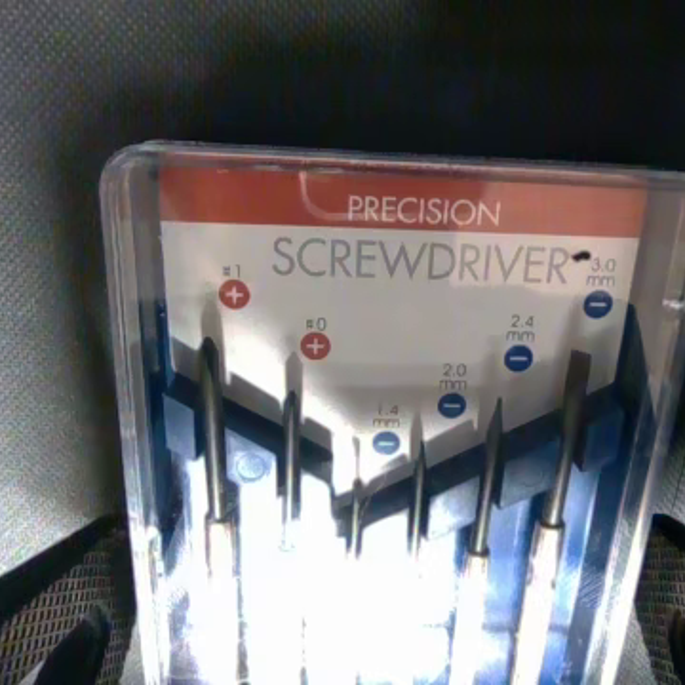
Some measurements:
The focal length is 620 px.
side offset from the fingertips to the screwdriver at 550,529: Right by 27 mm.
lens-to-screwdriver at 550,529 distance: 97 mm.
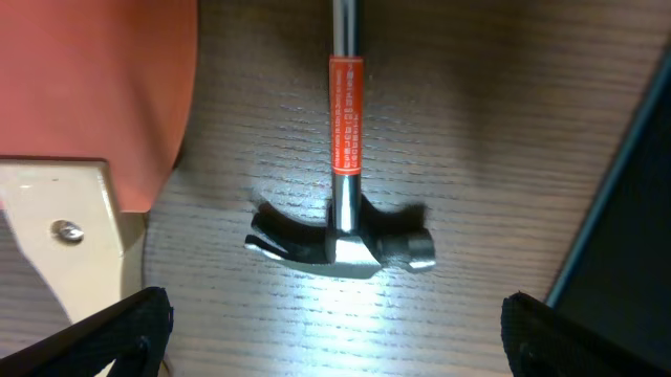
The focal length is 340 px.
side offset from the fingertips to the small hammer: Right by 13 mm.
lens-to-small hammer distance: 122 mm.
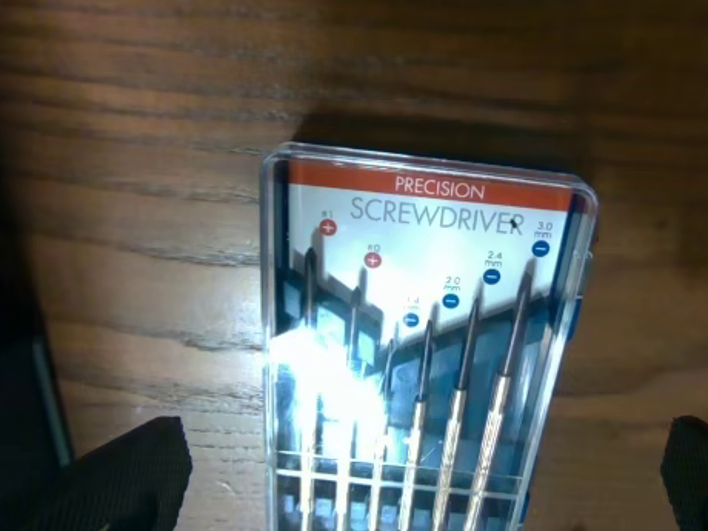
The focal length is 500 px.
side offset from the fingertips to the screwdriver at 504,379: Right by 21 mm.
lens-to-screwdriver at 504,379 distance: 131 mm.
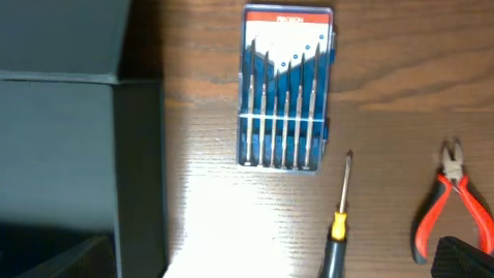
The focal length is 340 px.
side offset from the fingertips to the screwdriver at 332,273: Right by 53 mm.
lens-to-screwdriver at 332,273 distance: 293 mm.
